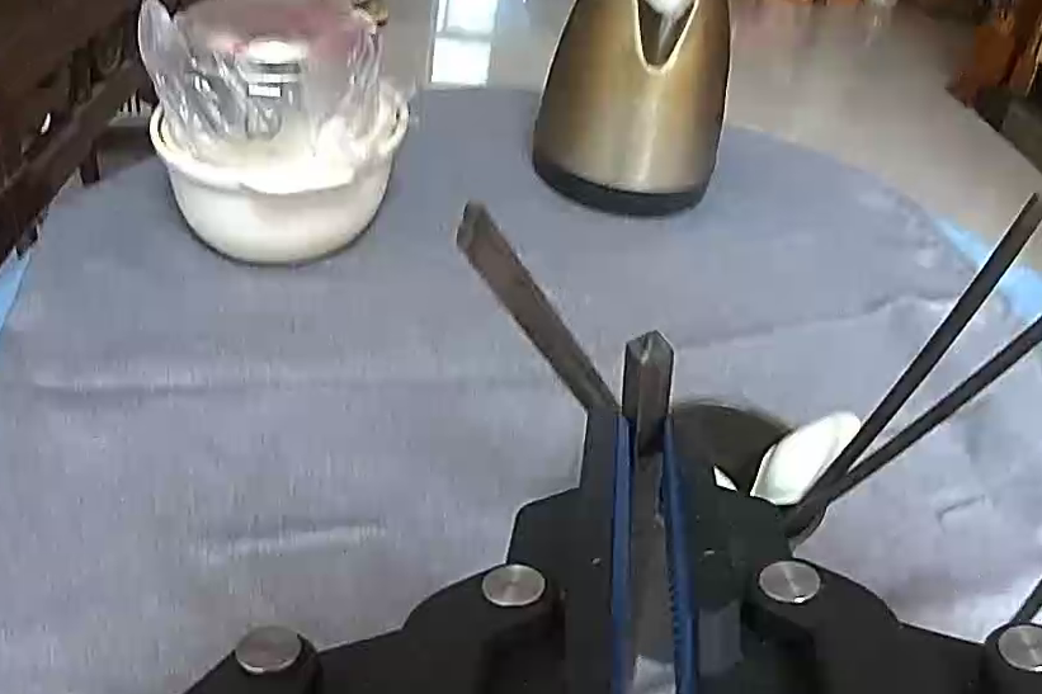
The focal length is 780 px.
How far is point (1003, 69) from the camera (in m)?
3.049
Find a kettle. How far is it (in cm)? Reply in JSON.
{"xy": [635, 71], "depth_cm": 57.7}
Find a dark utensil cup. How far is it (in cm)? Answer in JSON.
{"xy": [736, 439], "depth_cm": 31.5}
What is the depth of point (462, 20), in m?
2.768
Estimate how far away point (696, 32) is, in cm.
57.3
